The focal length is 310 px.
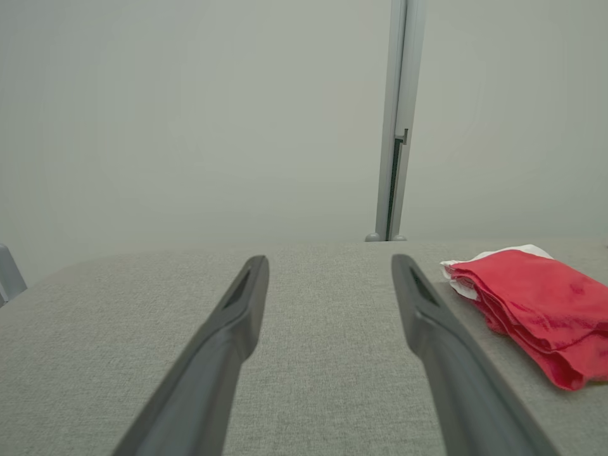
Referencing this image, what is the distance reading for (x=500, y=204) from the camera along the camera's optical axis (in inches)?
29.61

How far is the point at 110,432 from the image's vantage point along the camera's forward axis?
212 mm

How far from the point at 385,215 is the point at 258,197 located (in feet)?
1.073

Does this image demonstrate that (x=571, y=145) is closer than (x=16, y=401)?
No

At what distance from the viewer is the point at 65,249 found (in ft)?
2.797

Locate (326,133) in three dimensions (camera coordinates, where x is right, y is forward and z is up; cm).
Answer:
(5.2, 72.0, 21.5)

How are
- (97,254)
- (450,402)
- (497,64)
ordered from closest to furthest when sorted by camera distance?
(450,402), (497,64), (97,254)

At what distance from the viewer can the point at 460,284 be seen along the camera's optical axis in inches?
11.59

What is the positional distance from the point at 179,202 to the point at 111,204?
0.164 m

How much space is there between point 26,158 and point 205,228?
41.8 centimetres

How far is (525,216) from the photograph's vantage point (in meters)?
0.760

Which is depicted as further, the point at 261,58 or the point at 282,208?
the point at 282,208

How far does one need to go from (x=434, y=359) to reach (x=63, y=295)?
1.492 feet

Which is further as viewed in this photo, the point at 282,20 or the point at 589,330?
the point at 282,20

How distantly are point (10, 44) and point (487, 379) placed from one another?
0.954 m

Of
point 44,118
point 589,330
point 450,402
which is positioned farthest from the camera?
point 44,118

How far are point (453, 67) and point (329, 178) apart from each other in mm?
361

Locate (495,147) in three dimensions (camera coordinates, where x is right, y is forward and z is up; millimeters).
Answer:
(454, 698, 192)

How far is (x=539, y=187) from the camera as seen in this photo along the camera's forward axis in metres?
0.728

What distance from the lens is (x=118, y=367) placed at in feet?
0.870

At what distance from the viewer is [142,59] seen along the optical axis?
2.194ft

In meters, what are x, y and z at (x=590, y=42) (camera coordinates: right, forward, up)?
(0.612, 0.595, 0.402)

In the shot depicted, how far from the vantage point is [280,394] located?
8.93 inches
